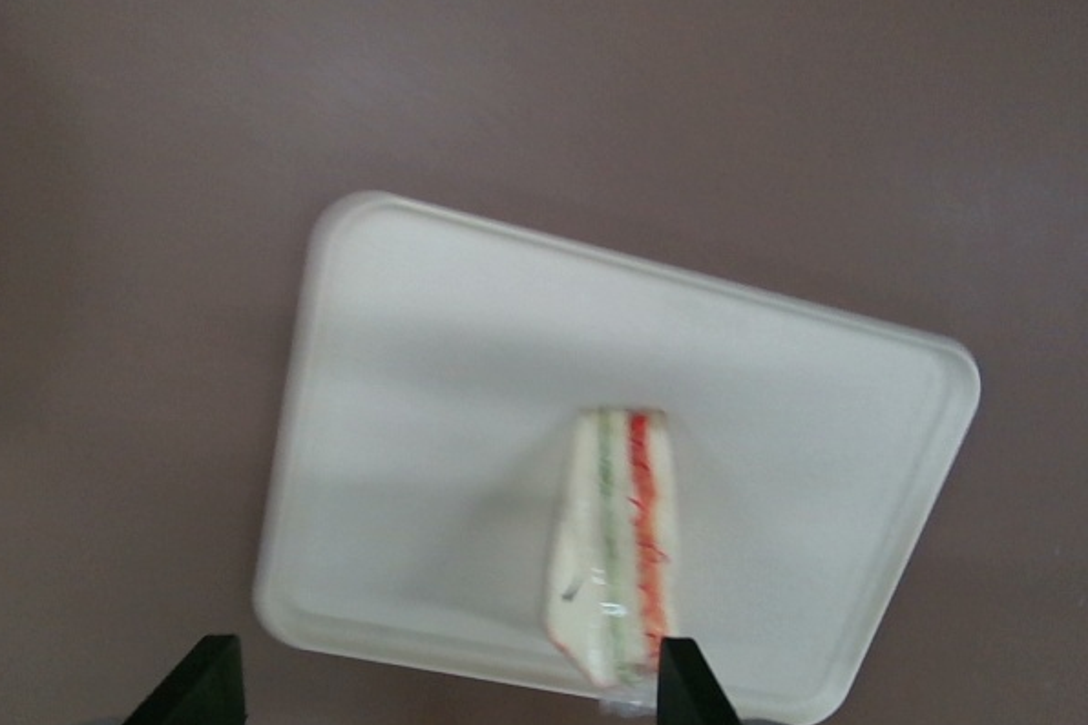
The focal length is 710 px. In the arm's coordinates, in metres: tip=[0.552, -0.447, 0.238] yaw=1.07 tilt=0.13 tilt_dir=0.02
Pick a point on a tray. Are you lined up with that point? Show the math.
Tray: at (431, 430)
Spot straight below the gripper: (457, 399)
Gap right in the image: about -0.014 m
Gap up in the image: about -0.018 m
Image right, in the arm's axes = (cos(yaw), sin(yaw)) = (cos(1.07), sin(1.07)) = (0.480, 0.877)
Image up, in the arm's axes = (-sin(yaw), cos(yaw)) = (-0.877, 0.480)
Move = gap right * image right + gap up * image up = -0.014 * (0.480, 0.877) + (-0.018) * (-0.877, 0.480) = (0.009, -0.021) m
Goal = tip + move = (0.552, -0.447) + (0.009, -0.021) = (0.561, -0.468) m
Distance to move = sqrt(0.009^2 + (-0.021)^2) = 0.023 m
Lined up (within 0.02 m)? 0.023 >= 0.02, so no
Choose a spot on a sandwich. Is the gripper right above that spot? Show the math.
Sandwich: at (616, 537)
Spot straight below the gripper: (457, 399)
Gap right in the image: about 0.078 m
Gap up in the image: about -0.059 m
Image right, in the arm's axes = (cos(yaw), sin(yaw)) = (cos(1.07), sin(1.07)) = (0.480, 0.877)
Image up, in the arm's axes = (-sin(yaw), cos(yaw)) = (-0.877, 0.480)
Move = gap right * image right + gap up * image up = 0.078 * (0.480, 0.877) + (-0.059) * (-0.877, 0.480) = (0.089, 0.040) m
Goal = tip + move = (0.552, -0.447) + (0.089, 0.040) = (0.641, -0.407) m
Distance to move = sqrt(0.089^2 + 0.040^2) = 0.098 m
Lined up (within 0.02 m)? 0.098 >= 0.02, so no
